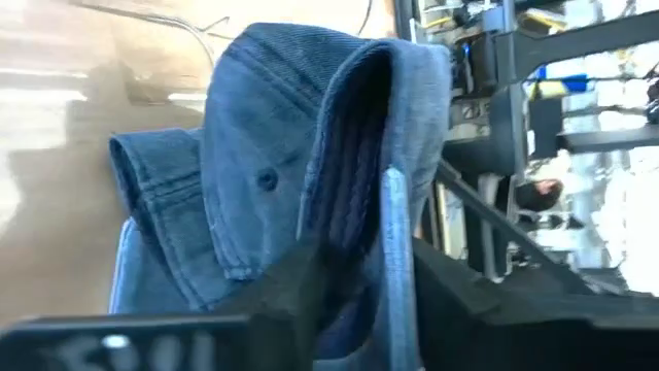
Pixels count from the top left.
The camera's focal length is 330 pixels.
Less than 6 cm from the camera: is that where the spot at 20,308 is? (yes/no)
No
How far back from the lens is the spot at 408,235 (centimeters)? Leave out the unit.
8.3
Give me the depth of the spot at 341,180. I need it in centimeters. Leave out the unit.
11.0
